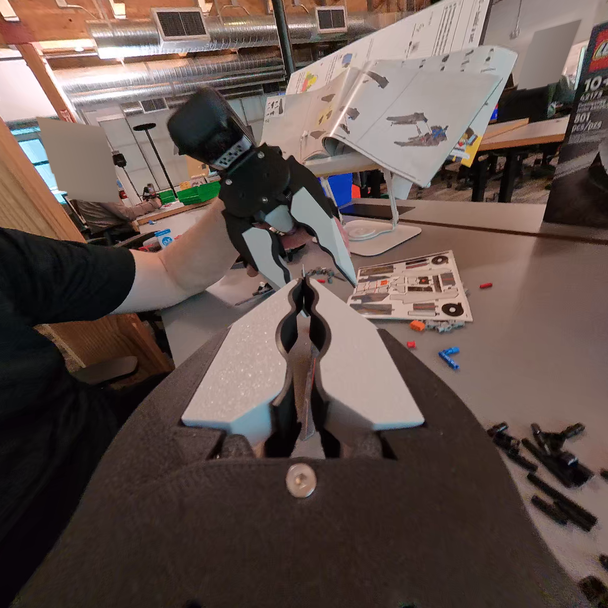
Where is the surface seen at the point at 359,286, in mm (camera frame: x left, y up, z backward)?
(-92, 30, -422)

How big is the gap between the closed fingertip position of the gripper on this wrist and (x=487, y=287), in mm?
313

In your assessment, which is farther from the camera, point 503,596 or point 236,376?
point 236,376

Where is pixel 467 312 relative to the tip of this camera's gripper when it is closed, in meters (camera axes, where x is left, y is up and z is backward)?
(-0.194, -0.025, -0.150)

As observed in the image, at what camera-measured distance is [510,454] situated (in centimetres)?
17.6

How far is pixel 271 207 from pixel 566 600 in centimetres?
26.3

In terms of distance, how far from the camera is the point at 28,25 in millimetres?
3344

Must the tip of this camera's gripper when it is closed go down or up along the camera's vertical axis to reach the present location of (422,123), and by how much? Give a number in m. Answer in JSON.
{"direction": "up", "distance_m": 0.281}

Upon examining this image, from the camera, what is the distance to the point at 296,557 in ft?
0.133

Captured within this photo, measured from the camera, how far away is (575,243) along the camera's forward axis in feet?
1.266

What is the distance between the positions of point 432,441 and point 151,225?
1.999 meters

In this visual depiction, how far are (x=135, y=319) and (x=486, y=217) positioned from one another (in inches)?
40.76

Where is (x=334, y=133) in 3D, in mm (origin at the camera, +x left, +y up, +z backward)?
(-53, 294, -441)

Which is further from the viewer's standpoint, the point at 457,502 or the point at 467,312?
the point at 467,312

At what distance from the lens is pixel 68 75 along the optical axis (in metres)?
4.442

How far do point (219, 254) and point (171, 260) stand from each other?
95mm

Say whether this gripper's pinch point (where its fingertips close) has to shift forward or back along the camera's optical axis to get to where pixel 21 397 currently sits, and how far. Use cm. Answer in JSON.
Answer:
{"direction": "forward", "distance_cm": 12.3}

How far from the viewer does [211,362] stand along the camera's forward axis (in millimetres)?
80

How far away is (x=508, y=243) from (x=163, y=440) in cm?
54.7

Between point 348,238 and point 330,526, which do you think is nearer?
point 330,526

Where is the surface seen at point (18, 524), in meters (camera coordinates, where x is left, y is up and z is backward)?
(0.251, -0.194, -0.224)

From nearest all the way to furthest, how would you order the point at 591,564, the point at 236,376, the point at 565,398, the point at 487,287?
the point at 236,376
the point at 591,564
the point at 565,398
the point at 487,287

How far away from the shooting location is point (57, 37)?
11.479 ft

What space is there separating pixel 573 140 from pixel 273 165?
1.591 feet

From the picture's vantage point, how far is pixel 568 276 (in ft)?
1.073

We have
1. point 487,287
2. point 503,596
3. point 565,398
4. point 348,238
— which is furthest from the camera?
point 348,238

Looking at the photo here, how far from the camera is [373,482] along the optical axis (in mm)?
49
